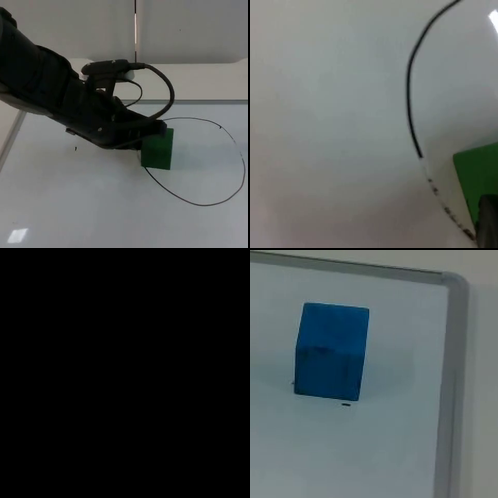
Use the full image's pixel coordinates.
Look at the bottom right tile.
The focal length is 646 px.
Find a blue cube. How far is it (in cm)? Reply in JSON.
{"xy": [331, 351], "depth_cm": 44.7}
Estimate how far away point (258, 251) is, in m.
0.606
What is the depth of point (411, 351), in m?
0.517
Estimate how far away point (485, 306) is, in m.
0.556
